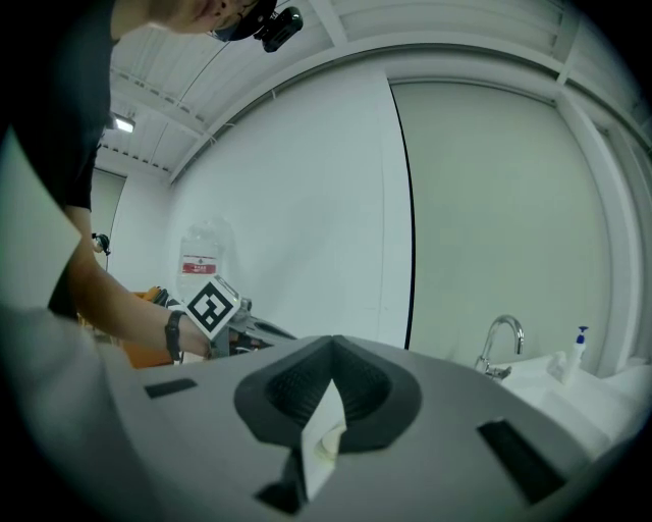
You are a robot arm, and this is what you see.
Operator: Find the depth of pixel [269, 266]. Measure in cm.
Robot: 72.0 cm
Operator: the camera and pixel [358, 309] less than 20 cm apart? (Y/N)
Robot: N
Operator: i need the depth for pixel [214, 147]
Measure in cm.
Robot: 144.3 cm
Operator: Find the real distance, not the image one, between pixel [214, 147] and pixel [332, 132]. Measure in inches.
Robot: 72.2 in
